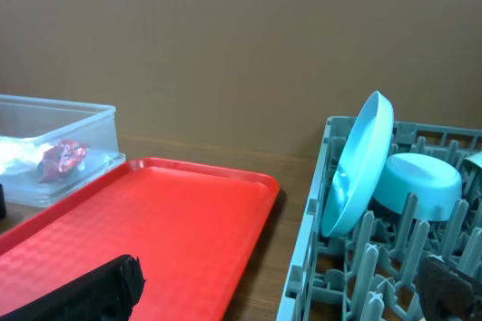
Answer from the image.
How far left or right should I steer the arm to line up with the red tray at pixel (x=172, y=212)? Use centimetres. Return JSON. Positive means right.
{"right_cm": -16}
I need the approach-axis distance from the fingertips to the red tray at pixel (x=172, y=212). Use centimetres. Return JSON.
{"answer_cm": 29}
